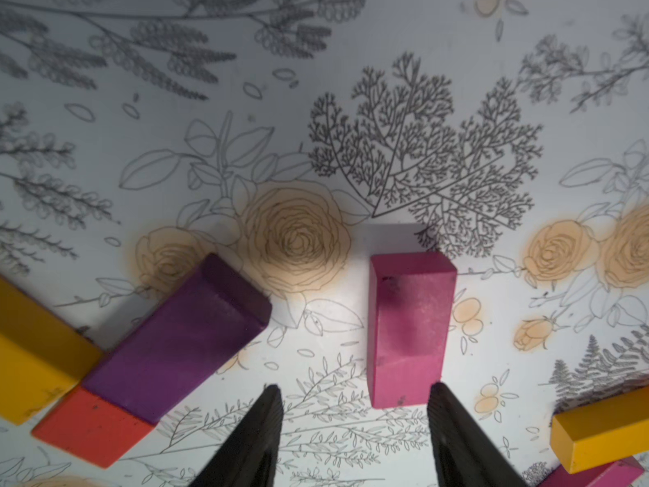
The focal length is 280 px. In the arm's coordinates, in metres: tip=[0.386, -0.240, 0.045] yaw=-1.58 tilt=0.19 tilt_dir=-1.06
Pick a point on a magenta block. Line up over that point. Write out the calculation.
Magenta block: at (412, 279)
Going straight down, the gripper lands at: (343, 345)
Gap right in the picture ≈ 0.022 m
Gap up in the picture ≈ 0.036 m
Picture right, in the arm's axes = (cos(yaw), sin(yaw)) = (cos(-1.58), sin(-1.58)) = (-0.009, -1.000)
Picture up, in the arm's axes = (-sin(yaw), cos(yaw)) = (1.000, -0.009)
Move = gap right × picture right + gap up × picture up = 0.022 × (-0.009, -1.000) + 0.036 × (1.000, -0.009) = (0.036, -0.022) m
New position = tip + move = (0.386, -0.240) + (0.036, -0.022) = (0.422, -0.262) m
Length of the move = √(0.036² + (-0.022)²) = 0.042 m
Lined up before the move (within 0.02 m)? 0.042 ≥ 0.02, so no
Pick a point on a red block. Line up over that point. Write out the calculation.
Red block: at (87, 426)
Going straight down, the gripper lands at: (343, 345)
Gap right in the picture ≈ -0.096 m
Gap up in the picture ≈ -0.014 m
Picture right, in the arm's axes = (cos(yaw), sin(yaw)) = (cos(-1.58), sin(-1.58)) = (-0.009, -1.000)
Picture up, in the arm's axes = (-sin(yaw), cos(yaw)) = (1.000, -0.009)
Move = gap right × picture right + gap up × picture up = -0.096 × (-0.009, -1.000) + (-0.014) × (1.000, -0.009) = (-0.013, 0.096) m
New position = tip + move = (0.386, -0.240) + (-0.013, 0.096) = (0.373, -0.144) m
Length of the move = √((-0.013)² + 0.096²) = 0.097 m
Lined up before the move (within 0.02 m)? 0.097 ≥ 0.02, so no
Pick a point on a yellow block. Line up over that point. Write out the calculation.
Yellow block: at (628, 424)
Going straight down, the gripper lands at: (343, 345)
Gap right in the picture ≈ 0.146 m
Gap up in the picture ≈ -0.055 m
Picture right, in the arm's axes = (cos(yaw), sin(yaw)) = (cos(-1.58), sin(-1.58)) = (-0.009, -1.000)
Picture up, in the arm's axes = (-sin(yaw), cos(yaw)) = (1.000, -0.009)
Move = gap right × picture right + gap up × picture up = 0.146 × (-0.009, -1.000) + (-0.055) × (1.000, -0.009) = (-0.056, -0.146) m
New position = tip + move = (0.386, -0.240) + (-0.056, -0.146) = (0.330, -0.386) m
Length of the move = √((-0.056)² + (-0.146)²) = 0.156 m
Lined up before the move (within 0.02 m)? 0.156 ≥ 0.02, so no
